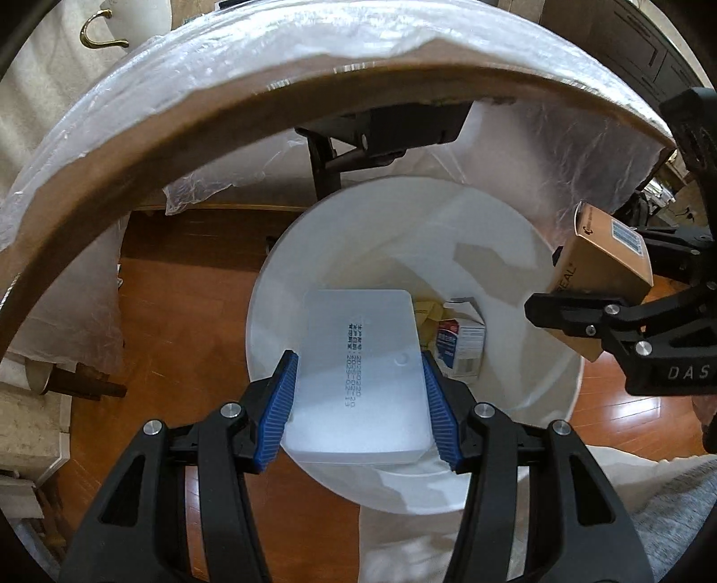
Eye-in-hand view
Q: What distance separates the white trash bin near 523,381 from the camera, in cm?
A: 24.0
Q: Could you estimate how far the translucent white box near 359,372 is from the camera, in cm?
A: 10.5
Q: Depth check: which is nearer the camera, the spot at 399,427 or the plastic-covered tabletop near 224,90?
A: plastic-covered tabletop near 224,90
